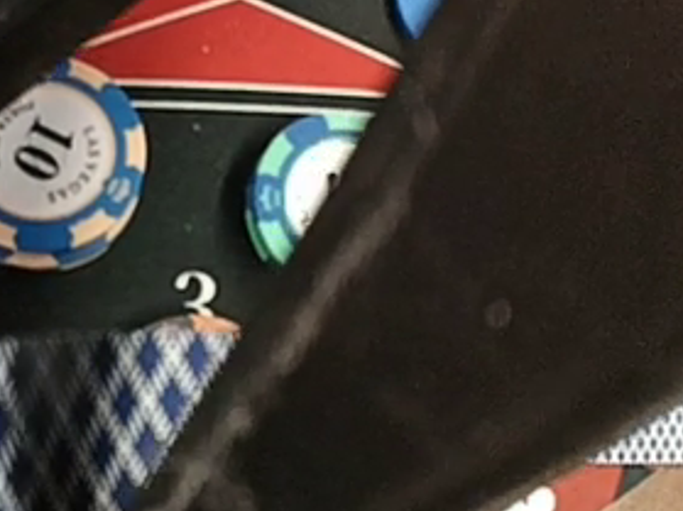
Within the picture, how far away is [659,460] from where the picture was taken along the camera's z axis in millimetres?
190

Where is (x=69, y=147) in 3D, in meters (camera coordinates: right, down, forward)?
(-0.051, -0.021, 0.150)

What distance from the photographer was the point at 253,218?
16.4cm

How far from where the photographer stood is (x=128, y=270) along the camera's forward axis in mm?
162

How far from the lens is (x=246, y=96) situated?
177 millimetres

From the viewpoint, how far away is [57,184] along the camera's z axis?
0.484 feet

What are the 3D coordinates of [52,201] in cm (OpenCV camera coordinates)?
(-5.4, -1.0, 14.7)

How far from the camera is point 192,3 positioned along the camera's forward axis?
178 mm

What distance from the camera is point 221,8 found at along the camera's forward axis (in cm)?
18.0

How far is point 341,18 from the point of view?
0.189 metres

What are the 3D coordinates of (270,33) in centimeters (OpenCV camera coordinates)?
(-1.6, -5.1, 18.2)

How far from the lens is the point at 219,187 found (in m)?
0.171
